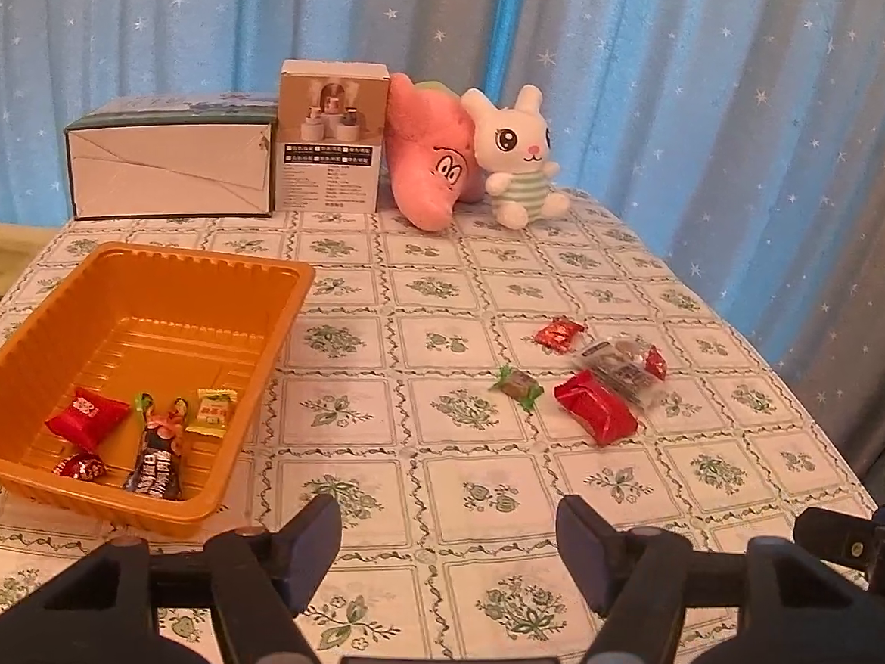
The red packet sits 33 cm from the camera.
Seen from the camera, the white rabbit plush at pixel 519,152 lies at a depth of 67 cm.
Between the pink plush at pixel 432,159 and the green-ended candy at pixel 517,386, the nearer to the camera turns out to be the green-ended candy.
